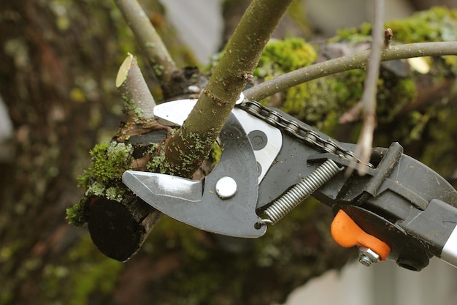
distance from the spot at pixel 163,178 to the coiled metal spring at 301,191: 89 millimeters.
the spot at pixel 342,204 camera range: 541 millimeters.
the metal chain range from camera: 559 millimeters.
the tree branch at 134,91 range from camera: 578 millimeters.
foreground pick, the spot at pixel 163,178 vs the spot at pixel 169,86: The spot at pixel 163,178.
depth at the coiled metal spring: 534 millimeters.
